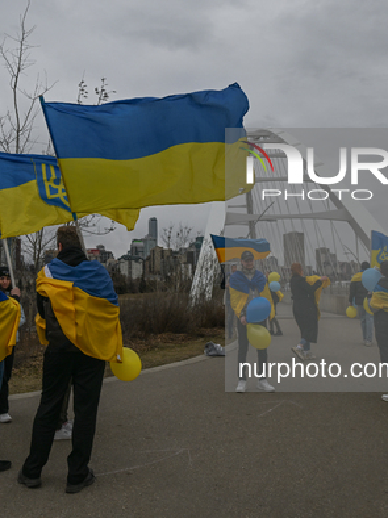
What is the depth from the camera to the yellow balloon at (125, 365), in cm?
403.9
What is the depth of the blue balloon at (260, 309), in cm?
589.5
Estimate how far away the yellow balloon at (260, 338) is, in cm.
590.2
